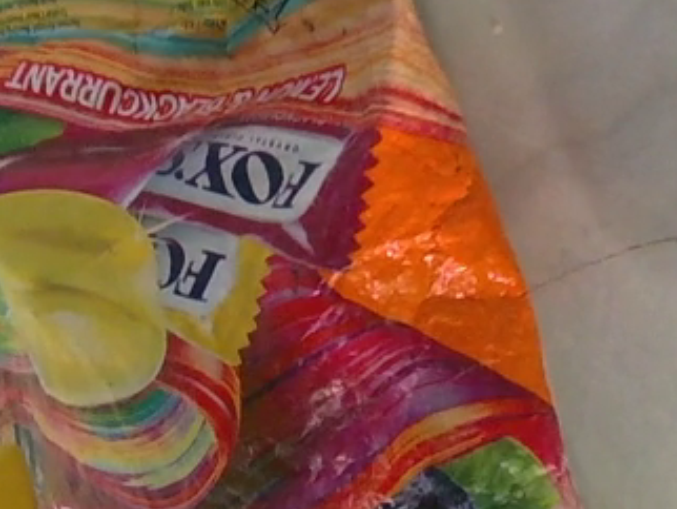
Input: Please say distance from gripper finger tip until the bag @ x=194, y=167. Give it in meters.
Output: Roughly 0.043 m
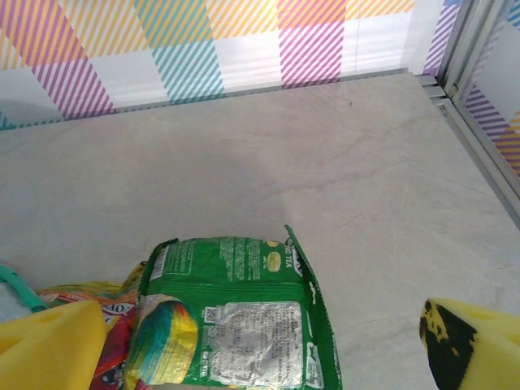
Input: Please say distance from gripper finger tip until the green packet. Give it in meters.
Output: Roughly 0.159 m
